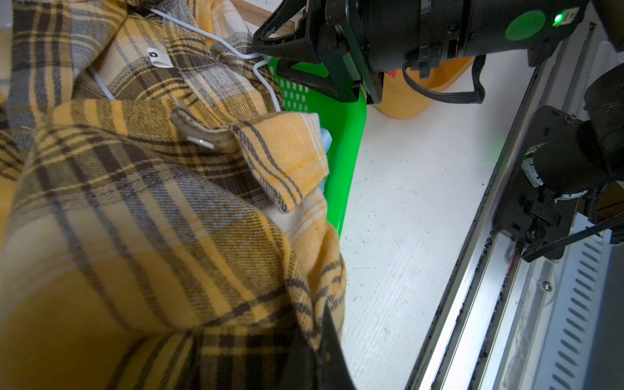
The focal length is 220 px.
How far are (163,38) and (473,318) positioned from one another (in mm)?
385

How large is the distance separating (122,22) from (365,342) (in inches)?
13.40

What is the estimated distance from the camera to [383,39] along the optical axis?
136 millimetres

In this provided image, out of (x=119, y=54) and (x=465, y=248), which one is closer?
(x=119, y=54)

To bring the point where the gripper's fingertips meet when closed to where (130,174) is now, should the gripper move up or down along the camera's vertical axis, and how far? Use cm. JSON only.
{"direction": "up", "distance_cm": 5.6}

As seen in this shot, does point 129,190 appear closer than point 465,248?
Yes

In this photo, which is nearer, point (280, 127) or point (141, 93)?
point (280, 127)

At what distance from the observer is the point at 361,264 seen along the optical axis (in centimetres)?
24.9

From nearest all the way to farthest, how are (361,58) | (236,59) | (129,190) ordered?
(129,190) → (361,58) → (236,59)

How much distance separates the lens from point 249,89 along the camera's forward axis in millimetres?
172

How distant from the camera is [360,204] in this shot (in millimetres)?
271

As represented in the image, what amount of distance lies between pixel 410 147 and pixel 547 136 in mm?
182

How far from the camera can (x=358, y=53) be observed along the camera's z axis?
0.139 m

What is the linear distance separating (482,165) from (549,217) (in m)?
0.085

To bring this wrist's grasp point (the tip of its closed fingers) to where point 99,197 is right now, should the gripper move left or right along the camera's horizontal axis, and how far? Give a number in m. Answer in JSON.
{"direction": "left", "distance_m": 0.074}

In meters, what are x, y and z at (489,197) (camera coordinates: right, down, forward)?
(0.227, 0.008, 0.277)

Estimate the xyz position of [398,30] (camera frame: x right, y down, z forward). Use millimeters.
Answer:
(52, -89, 130)

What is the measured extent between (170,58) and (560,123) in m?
0.466

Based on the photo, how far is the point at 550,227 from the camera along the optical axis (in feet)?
0.823

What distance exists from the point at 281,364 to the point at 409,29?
167 millimetres

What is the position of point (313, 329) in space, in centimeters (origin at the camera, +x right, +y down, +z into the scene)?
(0.1, 4.2, 7.1)

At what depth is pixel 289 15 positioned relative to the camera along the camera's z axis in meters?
0.178

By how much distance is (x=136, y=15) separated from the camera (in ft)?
0.610

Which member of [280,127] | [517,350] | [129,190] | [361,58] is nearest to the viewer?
[129,190]

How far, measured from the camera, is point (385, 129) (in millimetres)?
306

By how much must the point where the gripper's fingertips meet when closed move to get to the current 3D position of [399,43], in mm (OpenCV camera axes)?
(55, -135, 39)

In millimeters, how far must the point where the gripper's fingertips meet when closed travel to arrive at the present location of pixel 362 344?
169
